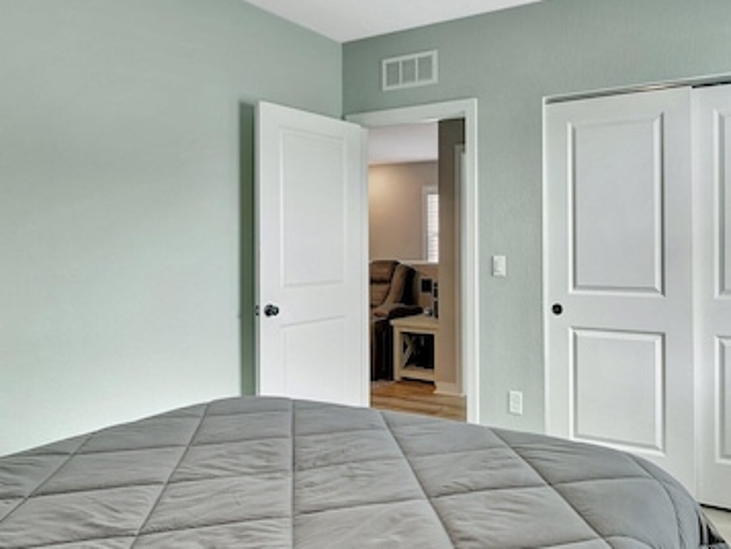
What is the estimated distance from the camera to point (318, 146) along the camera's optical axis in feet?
11.8

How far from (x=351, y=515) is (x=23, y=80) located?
2.17 metres

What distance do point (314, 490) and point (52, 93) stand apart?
205cm

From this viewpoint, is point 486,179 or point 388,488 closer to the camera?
point 388,488

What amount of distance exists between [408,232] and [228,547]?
721cm

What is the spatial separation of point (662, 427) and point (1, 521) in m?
2.65

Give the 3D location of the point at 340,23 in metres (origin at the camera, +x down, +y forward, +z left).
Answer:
(-1.42, 3.62, 0.12)

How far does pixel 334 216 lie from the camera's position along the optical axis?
371 cm

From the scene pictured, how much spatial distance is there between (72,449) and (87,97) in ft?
5.27

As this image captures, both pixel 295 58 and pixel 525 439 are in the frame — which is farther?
pixel 295 58

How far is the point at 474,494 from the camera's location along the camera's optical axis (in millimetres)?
1262

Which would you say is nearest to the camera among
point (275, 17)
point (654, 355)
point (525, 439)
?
point (525, 439)

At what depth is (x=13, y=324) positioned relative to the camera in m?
2.55

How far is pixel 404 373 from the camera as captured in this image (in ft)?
19.6

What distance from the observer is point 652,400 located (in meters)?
2.93

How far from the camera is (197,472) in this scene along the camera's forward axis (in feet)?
4.89

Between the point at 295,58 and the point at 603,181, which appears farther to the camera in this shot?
the point at 295,58

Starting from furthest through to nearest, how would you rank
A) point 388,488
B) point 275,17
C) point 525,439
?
1. point 275,17
2. point 525,439
3. point 388,488

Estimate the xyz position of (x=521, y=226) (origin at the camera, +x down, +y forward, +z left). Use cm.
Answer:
(-26, 329, -83)

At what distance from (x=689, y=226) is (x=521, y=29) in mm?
1347

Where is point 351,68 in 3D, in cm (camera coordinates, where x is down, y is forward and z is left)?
(-127, 395, 7)

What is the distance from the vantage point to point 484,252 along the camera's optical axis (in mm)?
3421

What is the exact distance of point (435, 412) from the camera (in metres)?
4.79
